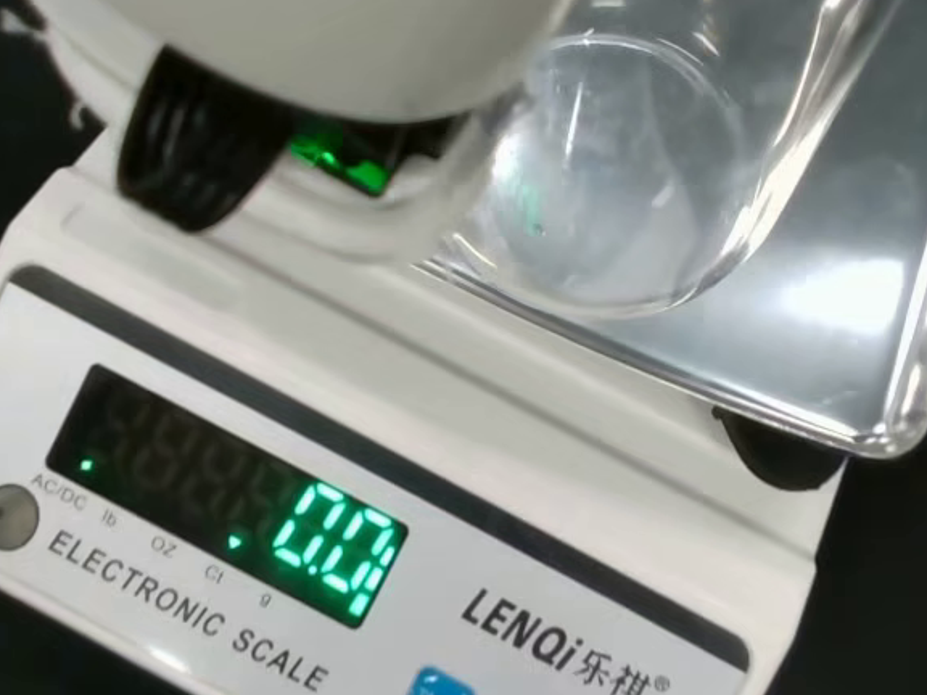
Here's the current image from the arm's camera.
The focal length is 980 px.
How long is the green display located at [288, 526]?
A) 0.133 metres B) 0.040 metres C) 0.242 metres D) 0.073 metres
D
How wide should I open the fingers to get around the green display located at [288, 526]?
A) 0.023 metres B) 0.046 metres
A
